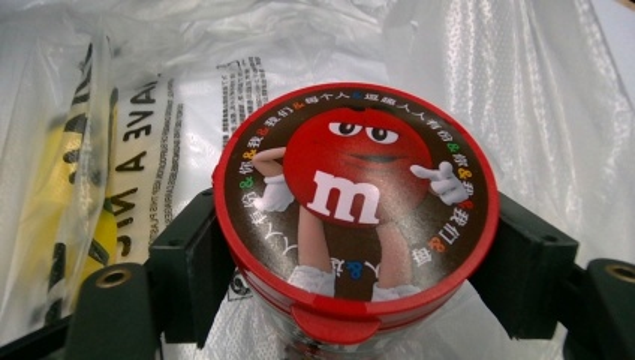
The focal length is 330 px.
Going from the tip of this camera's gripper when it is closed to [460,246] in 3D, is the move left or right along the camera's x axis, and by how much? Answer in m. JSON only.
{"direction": "right", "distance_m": 0.017}

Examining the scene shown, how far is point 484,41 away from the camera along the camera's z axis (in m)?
0.241

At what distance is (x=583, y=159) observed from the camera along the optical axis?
17.6 cm

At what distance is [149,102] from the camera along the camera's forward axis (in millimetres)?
195

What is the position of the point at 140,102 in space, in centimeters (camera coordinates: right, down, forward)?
(-10.6, -4.7, 19.5)

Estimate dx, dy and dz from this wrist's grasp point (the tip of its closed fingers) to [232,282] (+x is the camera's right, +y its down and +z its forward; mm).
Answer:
(-42, 32, 18)

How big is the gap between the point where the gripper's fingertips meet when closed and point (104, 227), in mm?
107

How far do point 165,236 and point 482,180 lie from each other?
6.8 cm

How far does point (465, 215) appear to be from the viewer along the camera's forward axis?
63 mm

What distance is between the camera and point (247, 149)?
0.070 m

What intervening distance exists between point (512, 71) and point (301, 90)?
7.97 inches

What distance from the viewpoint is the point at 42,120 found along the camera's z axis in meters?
0.142

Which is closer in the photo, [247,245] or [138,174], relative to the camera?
[247,245]

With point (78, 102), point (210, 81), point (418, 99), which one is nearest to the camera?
point (418, 99)

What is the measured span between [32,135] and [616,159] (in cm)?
28.6

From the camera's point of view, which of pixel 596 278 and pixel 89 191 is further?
pixel 89 191

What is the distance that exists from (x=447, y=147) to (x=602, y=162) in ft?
0.534

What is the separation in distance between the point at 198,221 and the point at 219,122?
122mm

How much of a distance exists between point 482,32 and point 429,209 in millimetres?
245

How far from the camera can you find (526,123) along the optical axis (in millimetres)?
191

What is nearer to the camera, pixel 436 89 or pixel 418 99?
pixel 418 99

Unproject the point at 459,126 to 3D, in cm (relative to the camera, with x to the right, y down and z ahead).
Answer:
(3.4, -1.3, 7.6)

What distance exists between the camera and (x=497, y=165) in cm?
17.3

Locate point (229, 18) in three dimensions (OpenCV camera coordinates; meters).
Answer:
(-0.054, -0.102, 0.203)

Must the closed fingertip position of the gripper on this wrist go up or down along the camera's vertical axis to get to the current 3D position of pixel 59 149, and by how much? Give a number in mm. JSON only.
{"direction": "up", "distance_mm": 21}

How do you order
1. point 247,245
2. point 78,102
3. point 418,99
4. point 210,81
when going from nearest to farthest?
point 247,245 < point 418,99 < point 78,102 < point 210,81

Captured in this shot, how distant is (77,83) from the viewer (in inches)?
6.01
